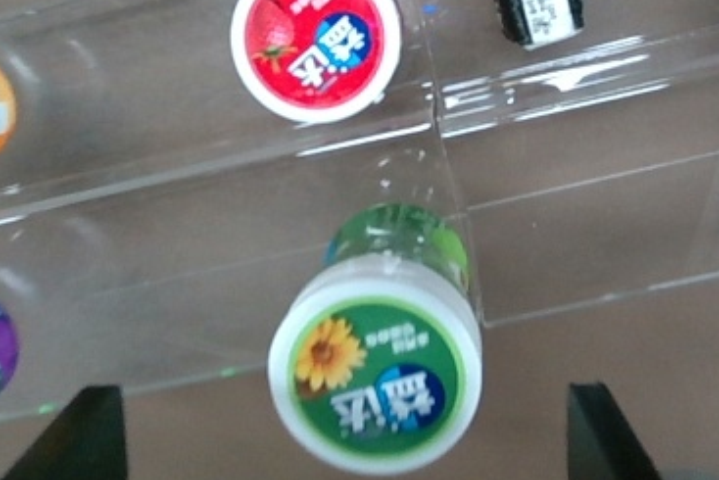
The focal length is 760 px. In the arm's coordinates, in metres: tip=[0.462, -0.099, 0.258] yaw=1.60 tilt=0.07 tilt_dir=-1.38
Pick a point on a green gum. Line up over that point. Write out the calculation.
Green gum: pixel (375, 363)
Spot straight below the gripper: (372, 327)
Gap right in the picture ≈ 0.001 m
Gap up in the picture ≈ -0.010 m
Picture right, in the arm's axes = (cos(yaw), sin(yaw)) = (cos(1.60), sin(1.60)) = (-0.029, 1.000)
Picture up, in the arm's axes = (-sin(yaw), cos(yaw)) = (-1.000, -0.029)
Move = gap right * picture right + gap up * picture up = 0.001 * (-0.029, 1.000) + (-0.010) * (-1.000, -0.029) = (0.010, 0.001) m
New position = tip + move = (0.462, -0.099) + (0.010, 0.001) = (0.472, -0.098) m
Length of the move = sqrt(0.010^2 + 0.001^2) = 0.010 m
Lined up already (within 0.02 m)? 0.010 < 0.02, so yes
